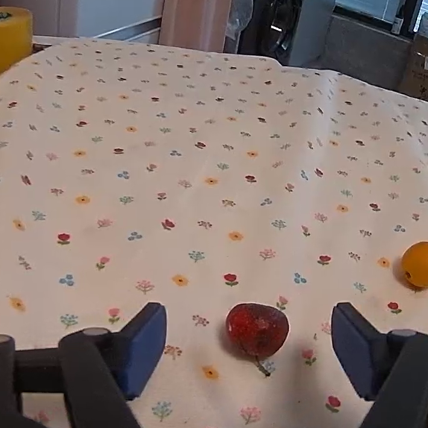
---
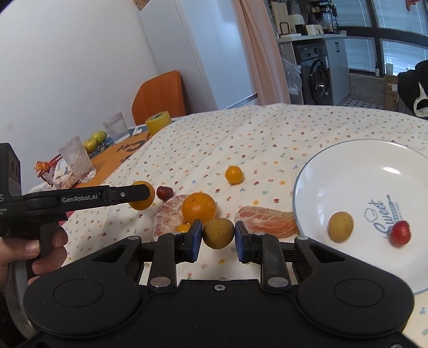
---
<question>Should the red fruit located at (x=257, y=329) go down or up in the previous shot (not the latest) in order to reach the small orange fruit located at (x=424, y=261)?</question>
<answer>up</answer>
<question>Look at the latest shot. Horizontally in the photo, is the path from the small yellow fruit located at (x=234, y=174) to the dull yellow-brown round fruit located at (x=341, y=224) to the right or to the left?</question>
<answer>right</answer>
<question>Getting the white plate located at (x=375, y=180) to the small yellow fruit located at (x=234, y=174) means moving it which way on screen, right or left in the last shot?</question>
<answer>left</answer>
